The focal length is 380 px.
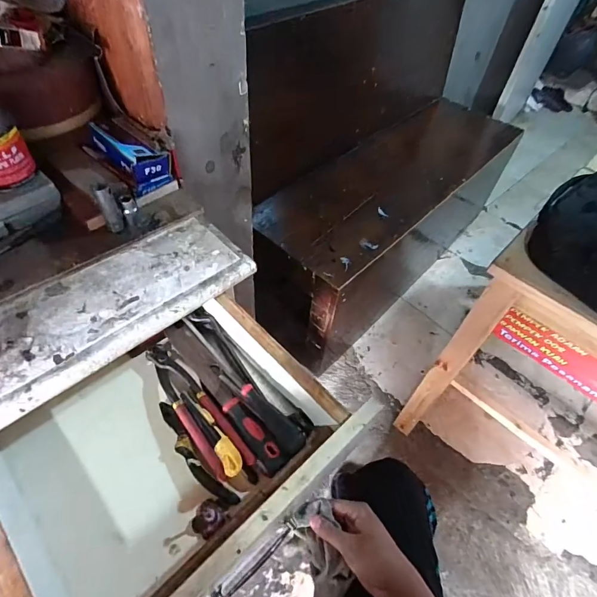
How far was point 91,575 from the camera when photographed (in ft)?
1.342

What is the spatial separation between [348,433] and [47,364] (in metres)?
0.335

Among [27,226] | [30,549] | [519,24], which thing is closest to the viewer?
[30,549]

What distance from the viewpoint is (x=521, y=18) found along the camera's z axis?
2.021 meters

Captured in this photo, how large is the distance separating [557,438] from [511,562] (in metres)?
0.430

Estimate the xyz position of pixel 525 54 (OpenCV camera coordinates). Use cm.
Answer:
(123.6, -133.0, 206.4)

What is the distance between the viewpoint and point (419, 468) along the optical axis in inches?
45.77

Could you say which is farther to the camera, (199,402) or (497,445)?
(497,445)

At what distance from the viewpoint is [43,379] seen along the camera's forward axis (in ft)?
1.311

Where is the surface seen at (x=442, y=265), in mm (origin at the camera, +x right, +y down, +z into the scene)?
(689, -155, 1814)

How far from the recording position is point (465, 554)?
1027 mm

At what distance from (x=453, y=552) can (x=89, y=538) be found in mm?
982

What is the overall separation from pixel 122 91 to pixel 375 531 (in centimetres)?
72.9

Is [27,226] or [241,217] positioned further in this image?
[241,217]

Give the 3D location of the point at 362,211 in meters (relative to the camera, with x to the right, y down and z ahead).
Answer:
(0.189, -0.260, 1.127)

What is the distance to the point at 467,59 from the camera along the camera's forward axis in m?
1.981

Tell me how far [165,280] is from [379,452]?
93.9 centimetres

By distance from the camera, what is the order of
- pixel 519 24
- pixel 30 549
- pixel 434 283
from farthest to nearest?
pixel 519 24 → pixel 434 283 → pixel 30 549

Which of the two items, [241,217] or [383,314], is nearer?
[241,217]

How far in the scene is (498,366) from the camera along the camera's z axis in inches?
55.61

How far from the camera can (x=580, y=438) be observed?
1.245 meters

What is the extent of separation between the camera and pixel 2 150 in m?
0.456

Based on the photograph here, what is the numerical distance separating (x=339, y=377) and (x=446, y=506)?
1.636 feet
